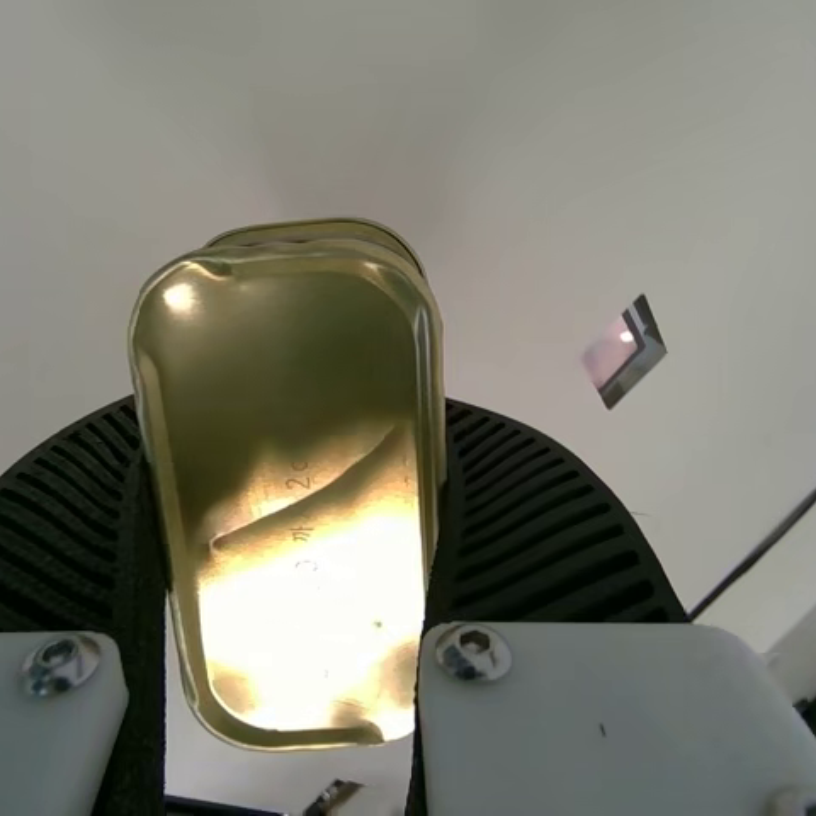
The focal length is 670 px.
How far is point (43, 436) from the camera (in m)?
0.248
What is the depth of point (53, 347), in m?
0.234
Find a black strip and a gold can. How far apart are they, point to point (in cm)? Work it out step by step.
Black strip: pixel (808, 502), depth ≈ 65.9 cm
Gold can: pixel (286, 339), depth ≈ 10.0 cm
Gap across the image ≈ 47.7 cm
Depth gap = 65.9 - 10.0 = 55.9 cm
Straight-line distance = √(gap across the image² + depth gap²) = √(47.7² + 55.9²) = 73.5 cm
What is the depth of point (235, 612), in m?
0.112
